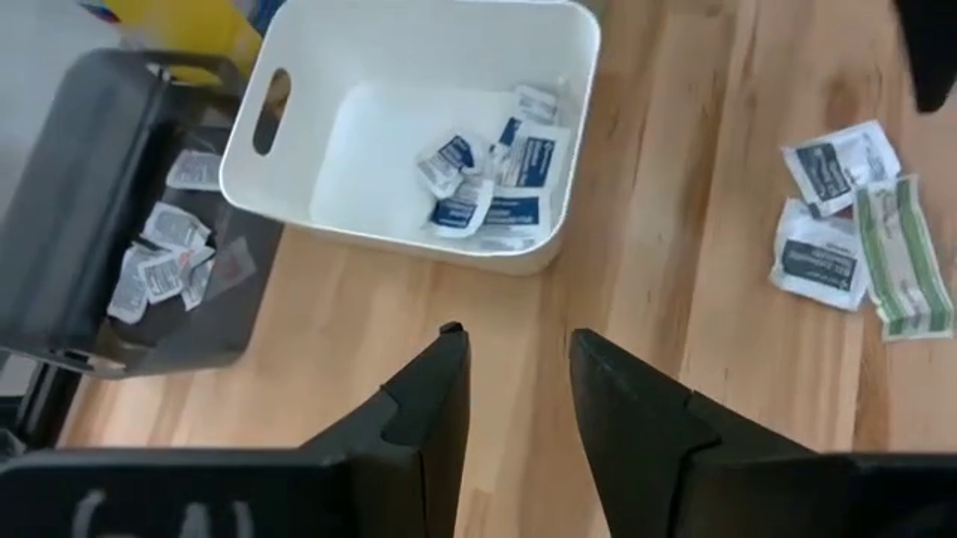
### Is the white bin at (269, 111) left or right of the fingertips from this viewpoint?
Left

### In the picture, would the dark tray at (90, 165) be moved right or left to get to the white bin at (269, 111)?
Right

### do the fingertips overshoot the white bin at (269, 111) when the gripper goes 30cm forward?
Yes

